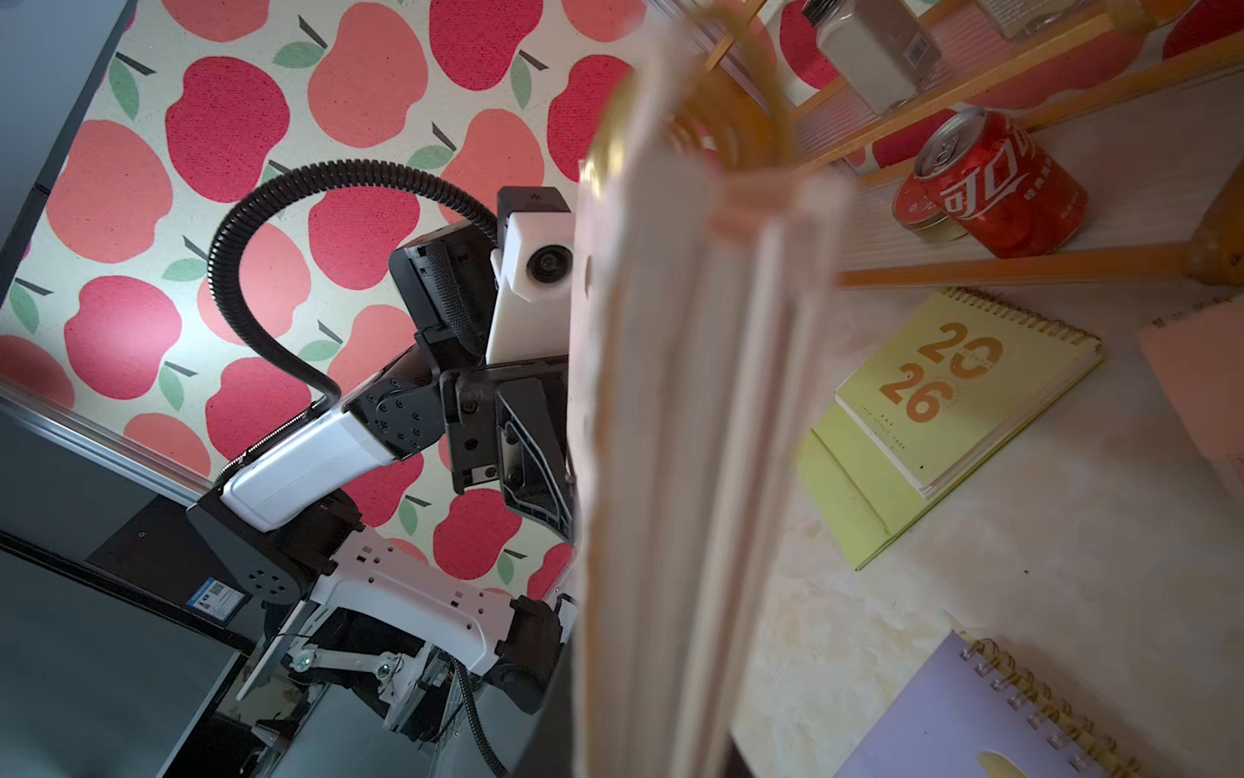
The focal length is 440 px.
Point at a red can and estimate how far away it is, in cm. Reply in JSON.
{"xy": [995, 189], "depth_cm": 31.6}
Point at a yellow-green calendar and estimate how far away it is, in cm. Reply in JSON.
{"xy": [956, 403], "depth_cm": 33.1}
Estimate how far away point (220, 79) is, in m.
0.606
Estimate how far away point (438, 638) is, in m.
0.441
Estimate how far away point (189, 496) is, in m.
0.698
